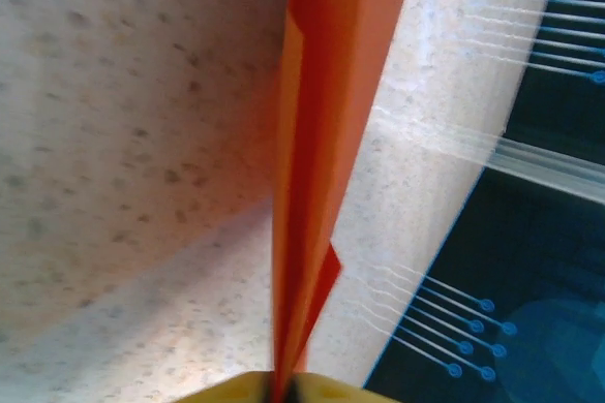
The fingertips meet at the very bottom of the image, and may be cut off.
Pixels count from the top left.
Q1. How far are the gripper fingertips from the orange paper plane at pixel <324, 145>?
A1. 0.057 metres

